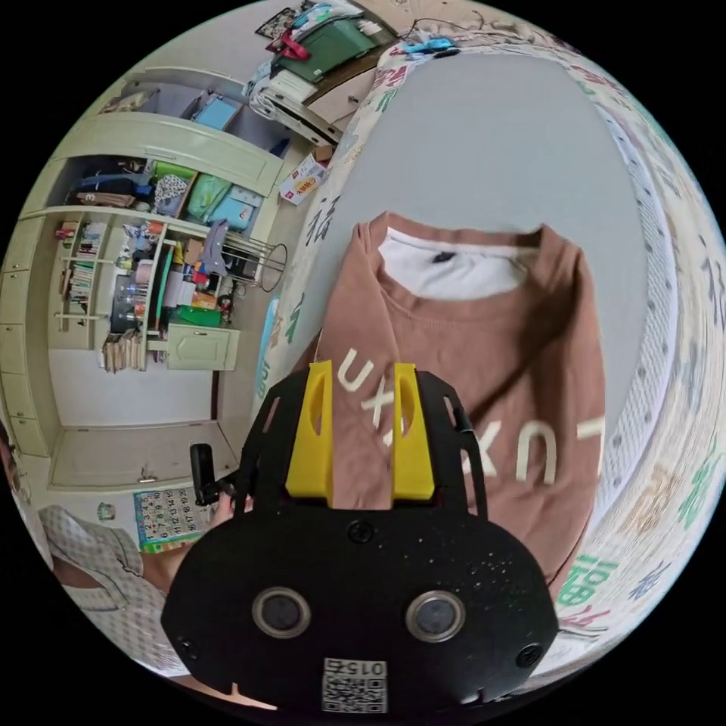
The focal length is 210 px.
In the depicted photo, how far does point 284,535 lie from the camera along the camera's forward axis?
0.140 feet

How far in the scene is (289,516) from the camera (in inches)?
1.87

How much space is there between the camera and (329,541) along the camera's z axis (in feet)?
0.14

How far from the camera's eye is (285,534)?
43 mm

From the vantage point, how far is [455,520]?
0.150ft

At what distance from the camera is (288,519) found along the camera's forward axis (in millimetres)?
47

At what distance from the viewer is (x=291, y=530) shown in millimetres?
44

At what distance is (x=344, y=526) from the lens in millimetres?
46
